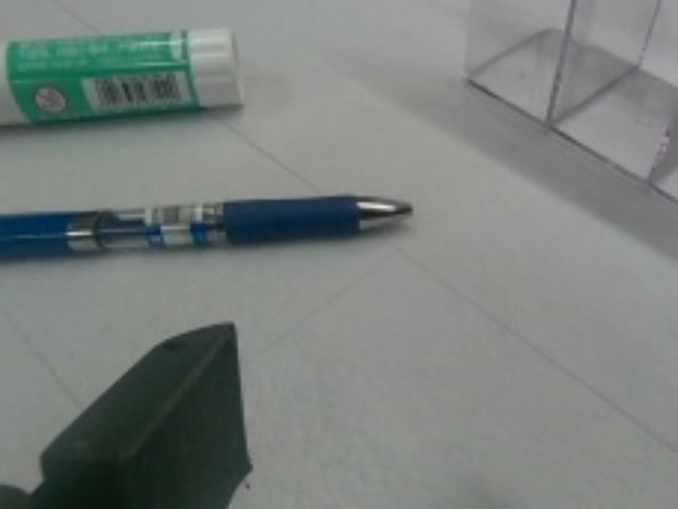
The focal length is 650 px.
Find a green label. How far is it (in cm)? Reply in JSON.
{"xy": [78, 81], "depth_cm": 21.5}
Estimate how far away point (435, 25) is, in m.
0.28
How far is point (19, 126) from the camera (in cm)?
22.8
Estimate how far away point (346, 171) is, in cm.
21.8
